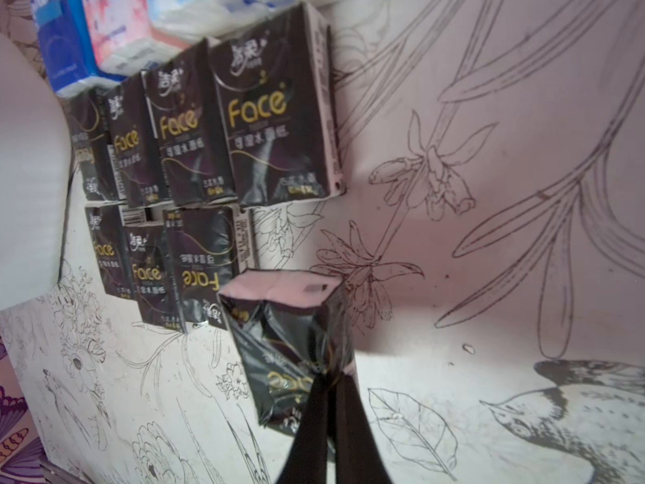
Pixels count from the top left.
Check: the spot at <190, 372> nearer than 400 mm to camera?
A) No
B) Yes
B)
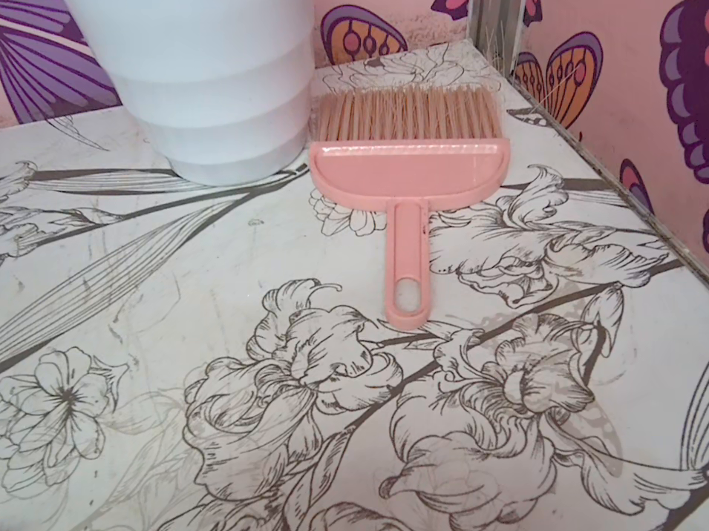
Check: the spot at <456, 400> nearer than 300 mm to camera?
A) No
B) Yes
B)
